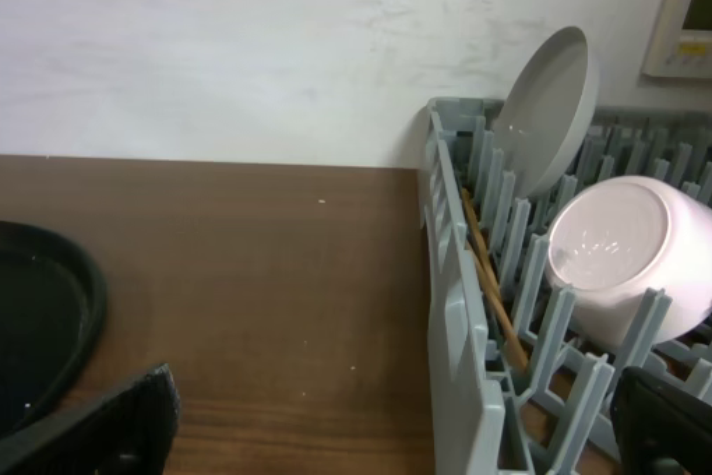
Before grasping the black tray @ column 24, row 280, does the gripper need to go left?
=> Yep
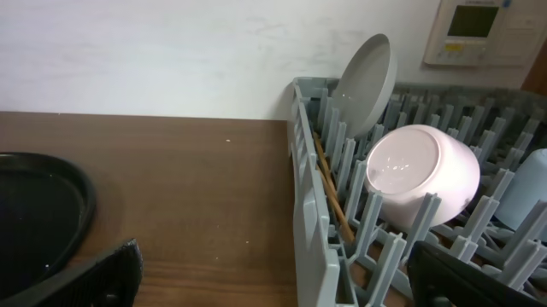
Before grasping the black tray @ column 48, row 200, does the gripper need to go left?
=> Yep
